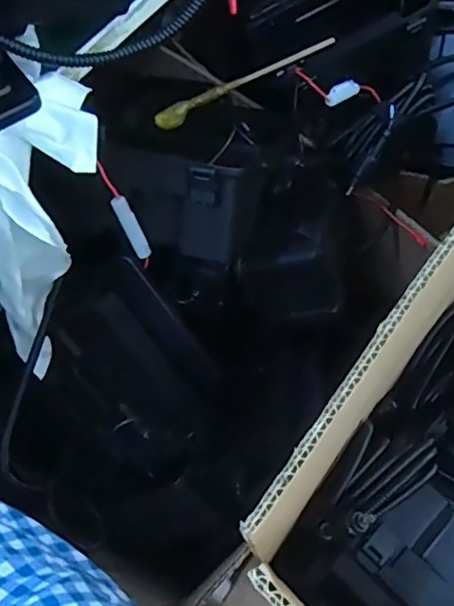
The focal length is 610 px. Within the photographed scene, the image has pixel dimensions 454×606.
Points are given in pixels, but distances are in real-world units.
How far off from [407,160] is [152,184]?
322mm

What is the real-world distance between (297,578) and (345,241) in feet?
0.991

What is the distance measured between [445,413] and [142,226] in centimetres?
31.4

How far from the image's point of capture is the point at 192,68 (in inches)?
27.99

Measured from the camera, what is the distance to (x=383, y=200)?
24.58 inches

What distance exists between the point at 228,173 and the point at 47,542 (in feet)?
1.064

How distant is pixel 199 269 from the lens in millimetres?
577

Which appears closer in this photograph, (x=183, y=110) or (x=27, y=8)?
(x=27, y=8)

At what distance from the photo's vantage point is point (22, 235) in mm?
439

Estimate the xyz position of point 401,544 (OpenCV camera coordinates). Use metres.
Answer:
(0.138, 0.191, 0.482)

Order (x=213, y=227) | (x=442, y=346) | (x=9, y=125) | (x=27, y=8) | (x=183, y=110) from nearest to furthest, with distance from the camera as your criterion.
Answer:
(x=27, y=8), (x=9, y=125), (x=213, y=227), (x=442, y=346), (x=183, y=110)

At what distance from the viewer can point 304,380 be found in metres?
0.579

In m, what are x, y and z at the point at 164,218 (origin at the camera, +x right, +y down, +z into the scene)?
(-0.050, -0.067, 0.483)

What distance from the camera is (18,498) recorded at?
539 mm

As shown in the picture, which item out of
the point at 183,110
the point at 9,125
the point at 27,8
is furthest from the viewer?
the point at 183,110

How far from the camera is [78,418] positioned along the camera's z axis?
57.5cm

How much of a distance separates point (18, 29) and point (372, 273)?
0.394 m

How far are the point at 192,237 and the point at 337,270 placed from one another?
0.519 feet

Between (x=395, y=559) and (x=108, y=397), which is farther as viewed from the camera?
(x=108, y=397)

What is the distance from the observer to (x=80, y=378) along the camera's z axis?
1.860ft

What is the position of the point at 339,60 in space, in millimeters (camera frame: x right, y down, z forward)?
(106, -228, 558)

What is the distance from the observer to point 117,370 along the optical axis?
0.570 metres

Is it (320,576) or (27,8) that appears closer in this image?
(27,8)
